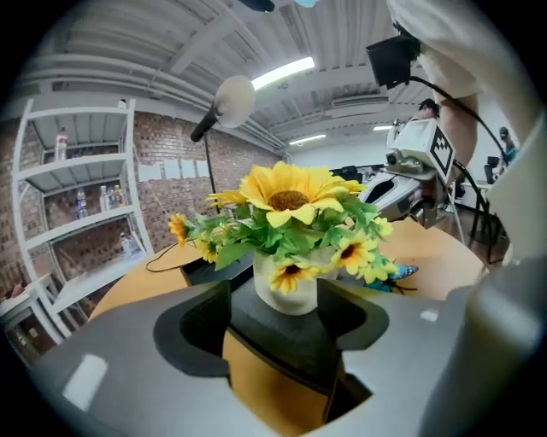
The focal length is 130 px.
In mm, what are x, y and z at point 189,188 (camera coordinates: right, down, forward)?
(-1347, -546, 1837)

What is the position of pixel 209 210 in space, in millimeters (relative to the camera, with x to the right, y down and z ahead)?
(-1163, -213, 2234)

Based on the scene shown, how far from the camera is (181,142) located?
162.4 cm

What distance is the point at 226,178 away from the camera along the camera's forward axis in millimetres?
2631

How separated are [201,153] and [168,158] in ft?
2.129

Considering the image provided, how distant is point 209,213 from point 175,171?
3.062ft

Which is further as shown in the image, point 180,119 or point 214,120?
point 180,119

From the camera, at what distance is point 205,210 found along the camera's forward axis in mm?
2149

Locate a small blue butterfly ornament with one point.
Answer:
(400,274)

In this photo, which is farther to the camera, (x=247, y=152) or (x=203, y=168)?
(x=247, y=152)

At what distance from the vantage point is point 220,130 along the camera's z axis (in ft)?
7.768

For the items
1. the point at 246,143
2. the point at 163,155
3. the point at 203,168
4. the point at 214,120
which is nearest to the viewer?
the point at 214,120

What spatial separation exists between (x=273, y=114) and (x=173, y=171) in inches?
120.55

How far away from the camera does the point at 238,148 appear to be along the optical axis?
2.942 metres

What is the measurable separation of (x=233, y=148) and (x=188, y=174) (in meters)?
1.463

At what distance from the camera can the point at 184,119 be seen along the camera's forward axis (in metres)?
1.571

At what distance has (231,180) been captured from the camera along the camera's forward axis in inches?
108.60

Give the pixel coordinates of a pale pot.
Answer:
[288, 303]

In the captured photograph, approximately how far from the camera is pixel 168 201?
1532 millimetres
